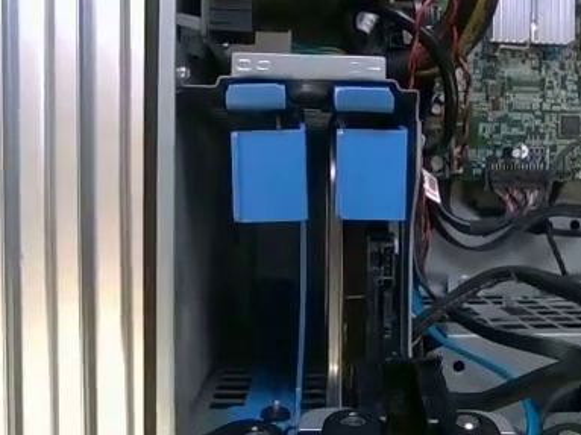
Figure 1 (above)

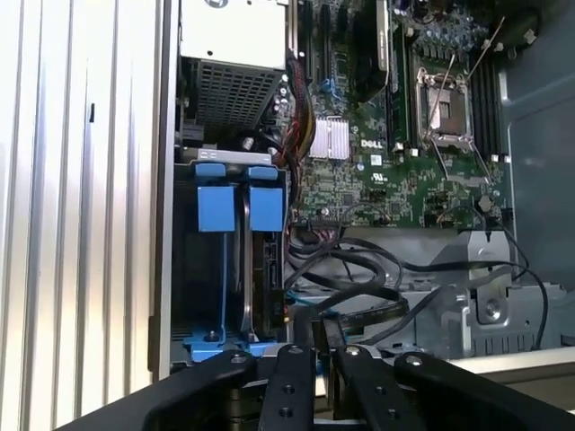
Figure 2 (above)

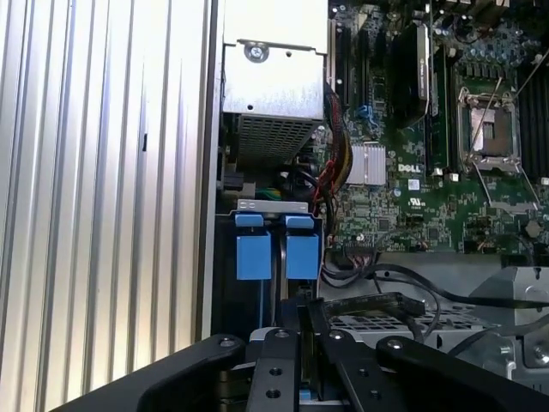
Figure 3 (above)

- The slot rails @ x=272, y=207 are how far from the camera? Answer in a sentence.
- It's 20.9 centimeters away.
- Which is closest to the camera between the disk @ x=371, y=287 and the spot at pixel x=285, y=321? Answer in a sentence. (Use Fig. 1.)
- Pretty sure it's the disk @ x=371, y=287.
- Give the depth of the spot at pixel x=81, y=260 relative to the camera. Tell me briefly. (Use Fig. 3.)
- Approximately 33.5 centimeters.
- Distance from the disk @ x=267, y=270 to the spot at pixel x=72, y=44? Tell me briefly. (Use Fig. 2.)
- Looks like 30.5 centimeters.
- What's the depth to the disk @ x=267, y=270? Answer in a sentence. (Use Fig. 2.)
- I'd estimate 21.6 centimeters.
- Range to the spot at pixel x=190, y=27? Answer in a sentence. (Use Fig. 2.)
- The camera is 20.2 centimeters from the spot at pixel x=190, y=27.
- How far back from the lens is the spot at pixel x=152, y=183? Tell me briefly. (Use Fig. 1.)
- 16.1 centimeters or so.
